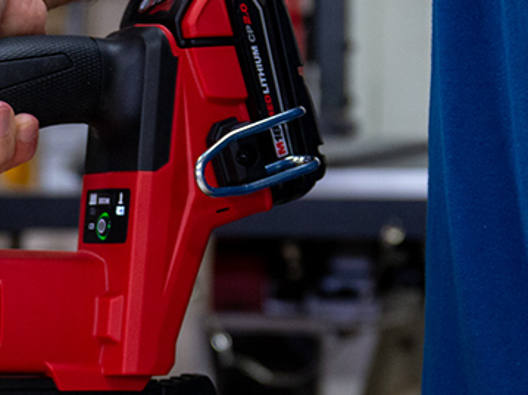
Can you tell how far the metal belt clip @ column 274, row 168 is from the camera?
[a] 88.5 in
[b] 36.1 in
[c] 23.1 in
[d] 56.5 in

[b]

